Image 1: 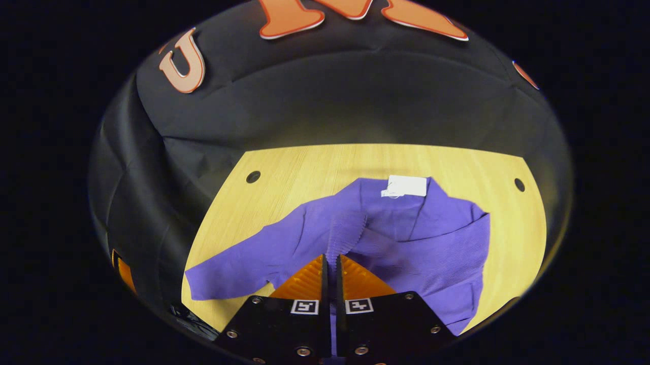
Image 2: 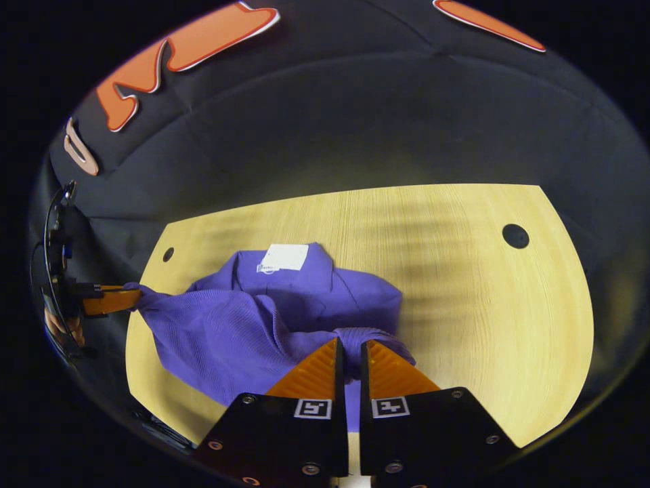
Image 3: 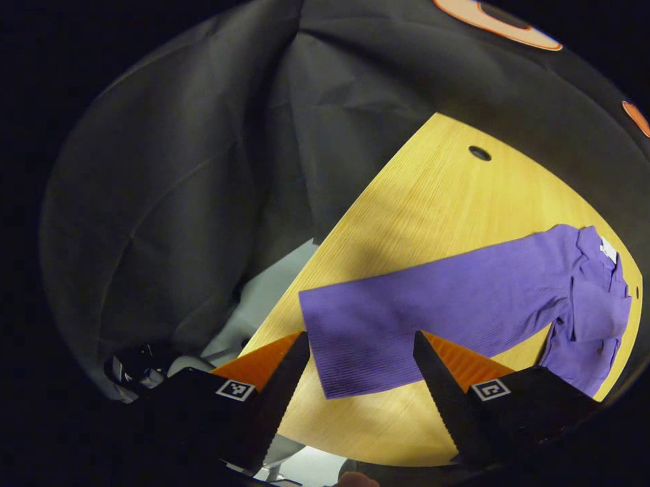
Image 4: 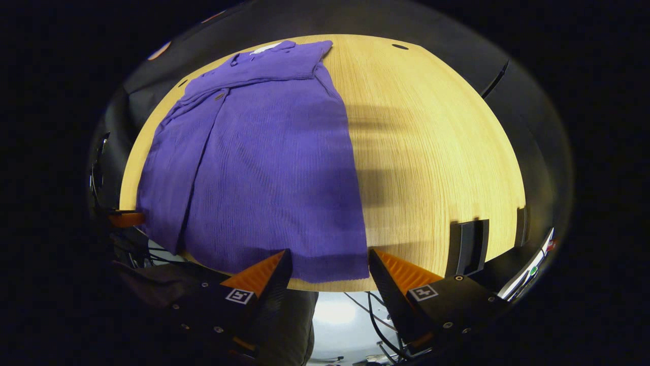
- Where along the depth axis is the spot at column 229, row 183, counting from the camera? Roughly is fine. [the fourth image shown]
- From the lens, the spot at column 229, row 183 is about 157 mm away.
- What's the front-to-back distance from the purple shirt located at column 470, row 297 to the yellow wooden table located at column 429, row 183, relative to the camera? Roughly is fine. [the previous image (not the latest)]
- The offset in depth of the yellow wooden table located at column 429, row 183 relative to the purple shirt located at column 470, row 297 is 96 mm.
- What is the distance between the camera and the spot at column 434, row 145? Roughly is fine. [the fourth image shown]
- The spot at column 434, row 145 is at a depth of 157 mm.
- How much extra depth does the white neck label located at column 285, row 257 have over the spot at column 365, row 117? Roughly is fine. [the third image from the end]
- How much farther the white neck label located at column 285, row 257 is than the spot at column 365, row 117 from the camera: 128 mm.
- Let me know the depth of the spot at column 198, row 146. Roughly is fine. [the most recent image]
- The camera sees the spot at column 198, row 146 at a depth of 171 mm.
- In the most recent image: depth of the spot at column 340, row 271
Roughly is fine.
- The spot at column 340, row 271 lies at roughly 134 mm from the camera.
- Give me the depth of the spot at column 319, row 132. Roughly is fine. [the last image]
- The distance from the camera to the spot at column 319, row 132 is 169 mm.
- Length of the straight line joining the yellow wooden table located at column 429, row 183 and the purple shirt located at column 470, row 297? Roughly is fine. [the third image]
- The estimated distance from the purple shirt located at column 470, row 297 to the yellow wooden table located at column 429, row 183 is 205 mm.
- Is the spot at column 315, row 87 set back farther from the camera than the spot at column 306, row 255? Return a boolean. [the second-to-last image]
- false
